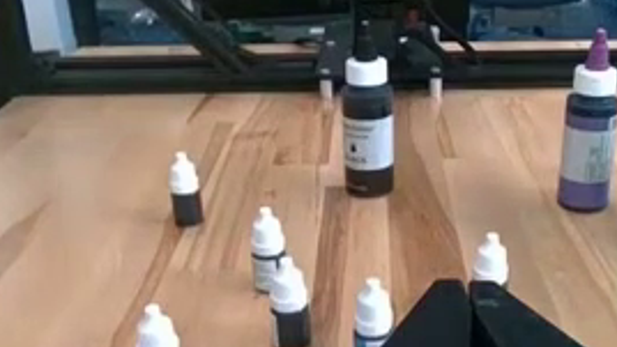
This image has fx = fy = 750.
### What is the direct line distance between point 355,196 and point 613,76? In meters, please.
That's roughly 0.192 m.

### What is the direct line distance between point 475,97 and point 270,244? In meters, please.
That's roughly 0.374 m.

### What is the direct line distance between point 72,3 and point 321,306? In meters, please.
That's roughly 3.480 m.

### Depth reading at point 475,97? In meters, please.
Depth: 0.715 m.

### Estimate how far from the lens point 613,76 is. In meters, please.
0.453 m, roughly.

### Can you tell if point 355,196 is closer to the camera than point 270,244?
no

